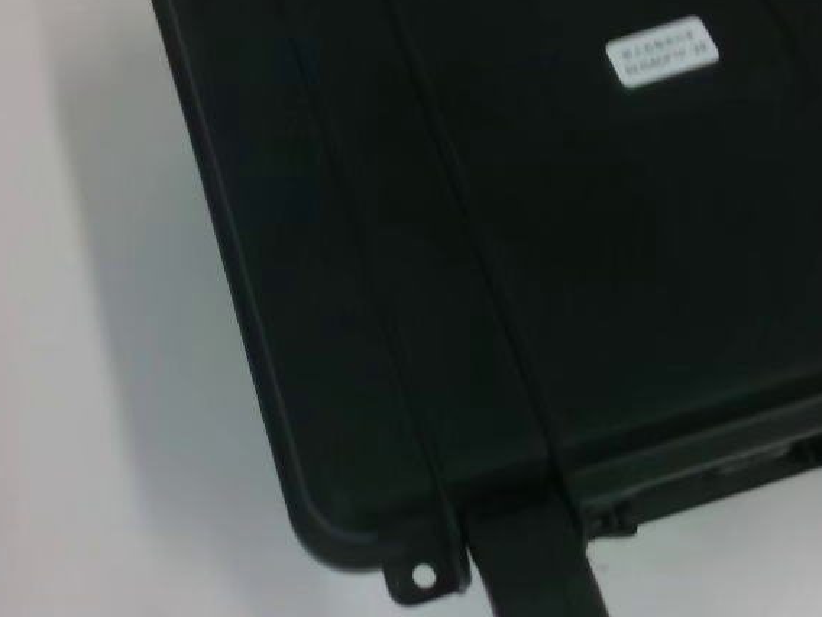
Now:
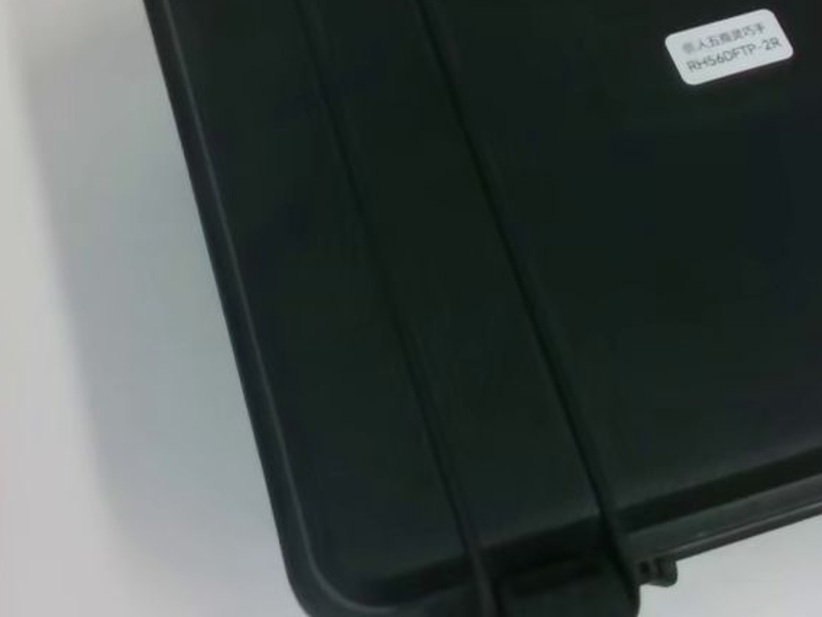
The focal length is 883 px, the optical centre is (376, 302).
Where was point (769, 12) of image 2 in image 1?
[698, 20]
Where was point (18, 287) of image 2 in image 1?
[54, 290]
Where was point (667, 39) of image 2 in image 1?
[608, 47]
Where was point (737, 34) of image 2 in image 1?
[669, 40]
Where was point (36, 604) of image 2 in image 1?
[72, 568]
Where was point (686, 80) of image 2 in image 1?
[624, 84]
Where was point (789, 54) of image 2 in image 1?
[715, 58]
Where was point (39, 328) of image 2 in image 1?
[73, 325]
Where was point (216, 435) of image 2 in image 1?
[230, 417]
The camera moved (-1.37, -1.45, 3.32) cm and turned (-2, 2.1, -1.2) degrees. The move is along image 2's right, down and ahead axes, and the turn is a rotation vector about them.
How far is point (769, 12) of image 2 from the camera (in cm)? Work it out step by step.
Match in image 1: (698, 20)
Lens distortion: small
Corrected for the turn = (698, 20) rotated by (2, -2.1, 1.2) degrees = (671, -4)
Parallax in x = 671 - 769 = -98 px
Pixels from centre = 671 - 376 = 295 px
Depth = (focal length * move right - pixels from centre * move ahead) / parallax = (883 * (-1.37) - 295 * 3.32) / (-98) = (-1209.71 - 979.4) / (-98) = -2189.11 / (-98) = 22.3 cm
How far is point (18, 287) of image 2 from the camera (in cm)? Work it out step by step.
Match in image 1: (54, 290)
Lens distortion: small
Corrected for the turn = (54, 290) rotated by (2, -2.1, 1.2) degrees = (17, 252)
Parallax in y = 252 - 287 = -35 px
Pixels from centre = 252 - 302 = -50 px
Depth = (focal length * move down - pixels from centre * move ahead) / parallax = (883 * (-1.45) - (-50) * 3.32) / (-35) = (-1280.35 - (-166)) / (-35) = -1114.35 / (-35) = 31.8 cm
